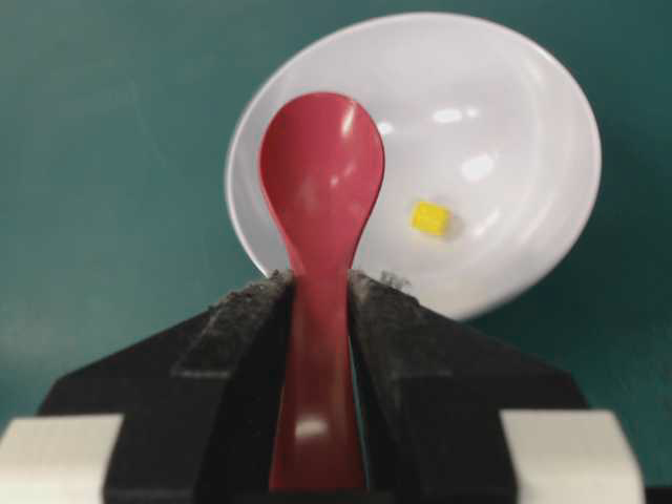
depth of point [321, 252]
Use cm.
It's roughly 16.8 cm from the lens.

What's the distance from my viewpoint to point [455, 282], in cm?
Somewhere near 29.3 cm.

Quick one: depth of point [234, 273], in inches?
13.6 in.

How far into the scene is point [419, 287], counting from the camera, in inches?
11.8 in or so.

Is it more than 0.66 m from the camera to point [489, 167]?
No.

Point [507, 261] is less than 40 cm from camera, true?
Yes.

